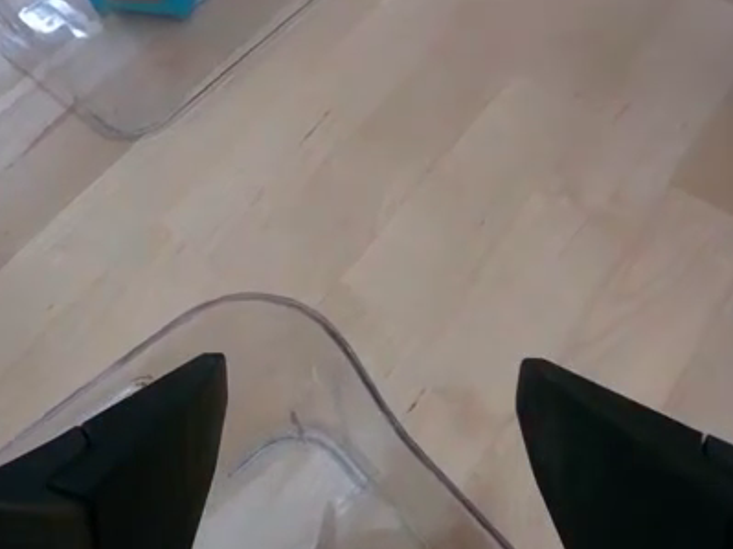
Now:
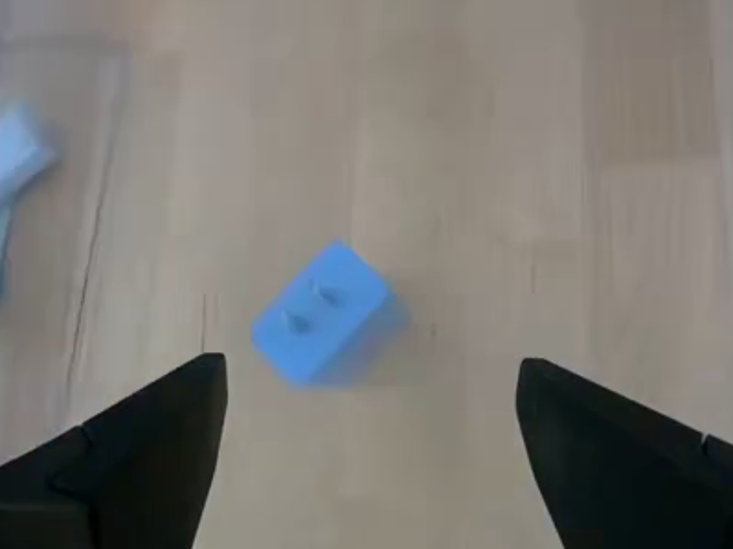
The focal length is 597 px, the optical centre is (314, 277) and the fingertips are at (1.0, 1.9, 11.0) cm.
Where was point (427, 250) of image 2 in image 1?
[511, 172]
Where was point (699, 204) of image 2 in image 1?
[732, 251]
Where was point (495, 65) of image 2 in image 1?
[642, 82]
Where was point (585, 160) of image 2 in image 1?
[671, 175]
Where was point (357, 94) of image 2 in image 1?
[530, 49]
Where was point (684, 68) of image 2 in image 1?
out of view
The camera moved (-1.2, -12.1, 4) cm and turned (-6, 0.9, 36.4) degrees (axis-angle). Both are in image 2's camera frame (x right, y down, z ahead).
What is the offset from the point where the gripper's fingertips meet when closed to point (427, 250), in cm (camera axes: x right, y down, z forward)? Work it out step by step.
Same point in image 1: (511, 172)
Lens distortion: small
With the camera's turn undone = (511, 172) rotated by (6, -0.9, -36.4) degrees = (385, 13)
Parallax in y = 13 - 250 = -237 px
Pixels from centre = 13 - 277 = -264 px
Depth = (focal length * move down - pixels from centre * move ahead) / parallax = (597 * (-12.1) - (-264) * 4) / (-237) = (-7223.7 - (-1056)) / (-237) = -6167.7 / (-237) = 26.0 cm
Right of the camera = (x - centre x) * depth / focal length = (427 - 314) * 26.0 / 597 = 4.9 cm
Down from the camera = (y - centre y) * depth / focal length = (250 - 277) * 26.0 / 597 = -1.2 cm
Offset = (right, down, depth) - fingertips = (4.9, -1.2, 26.0) - (1.0, 1.9, 11.0) = (3.9, -3.1, 15.0) cm
If I closed now, would that point be between the fingertips? no
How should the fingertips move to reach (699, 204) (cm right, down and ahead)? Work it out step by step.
Same point in image 1: (732, 251)
Lens distortion: small
With the camera's turn undone = (732, 251) rotated by (6, -0.9, -36.4) degrees = (614, -54)
Parallax in y = -54 - 204 = -258 px
Pixels from centre = -54 - 277 = -331 px
Depth = (focal length * move down - pixels from centre * move ahead) / parallax = (597 * (-12.1) - (-331) * 4) / (-258) = (-7223.7 - (-1324)) / (-258) = -5899.7 / (-258) = 22.9 cm
Right of the camera = (x - centre x) * depth / focal length = (699 - 314) * 22.9 / 597 = 14.8 cm
Down from the camera = (y - centre y) * depth / focal length = (204 - 277) * 22.9 / 597 = -2.8 cm
Offset = (right, down, depth) - fingertips = (14.8, -2.8, 22.9) - (1.0, 1.9, 11.0) = (13.8, -4.7, 11.9) cm
If I closed now, would that point be between the fingertips? no
